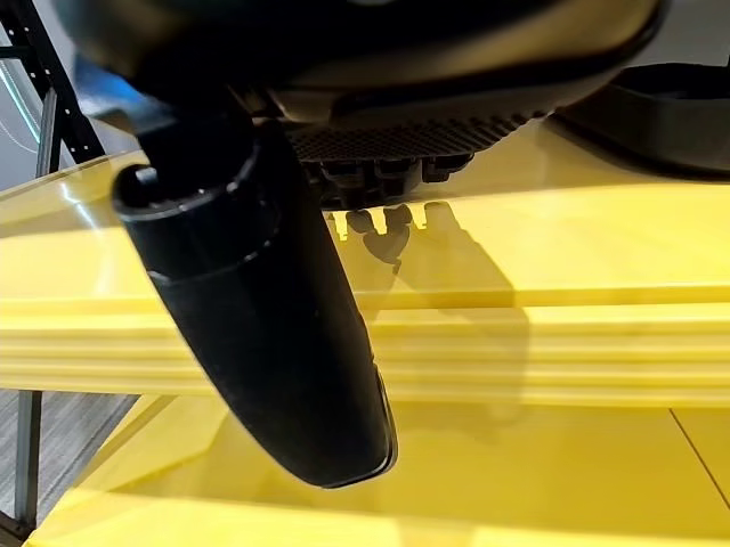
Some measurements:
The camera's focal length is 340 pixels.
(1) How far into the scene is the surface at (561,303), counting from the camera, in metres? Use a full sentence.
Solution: The surface at (561,303) appears at a camera distance of 0.112 metres.
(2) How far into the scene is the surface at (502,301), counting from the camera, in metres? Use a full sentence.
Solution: The surface at (502,301) appears at a camera distance of 0.114 metres.
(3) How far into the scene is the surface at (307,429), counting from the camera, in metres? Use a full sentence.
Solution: The surface at (307,429) appears at a camera distance of 0.074 metres.
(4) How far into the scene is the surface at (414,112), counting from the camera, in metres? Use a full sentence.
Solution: The surface at (414,112) appears at a camera distance of 0.065 metres.
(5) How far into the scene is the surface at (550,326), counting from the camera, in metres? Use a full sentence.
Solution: The surface at (550,326) appears at a camera distance of 0.107 metres.
